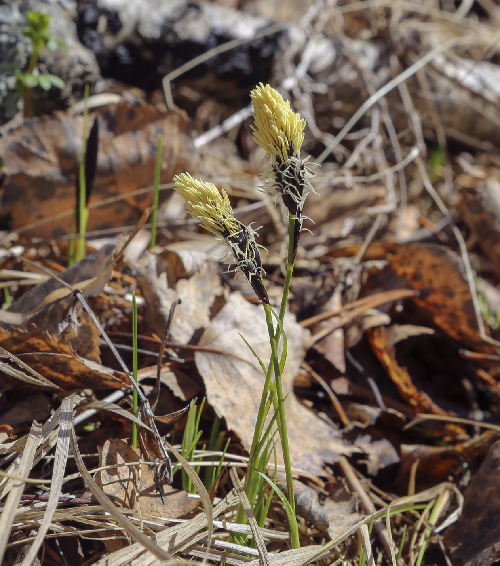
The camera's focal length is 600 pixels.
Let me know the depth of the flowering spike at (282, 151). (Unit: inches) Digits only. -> 4.2
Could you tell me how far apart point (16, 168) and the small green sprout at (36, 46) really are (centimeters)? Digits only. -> 4.0
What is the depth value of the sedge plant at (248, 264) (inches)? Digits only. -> 4.4
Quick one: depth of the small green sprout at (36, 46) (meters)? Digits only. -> 0.196
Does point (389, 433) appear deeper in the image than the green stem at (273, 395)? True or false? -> True
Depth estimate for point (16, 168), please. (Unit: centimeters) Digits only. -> 20.3
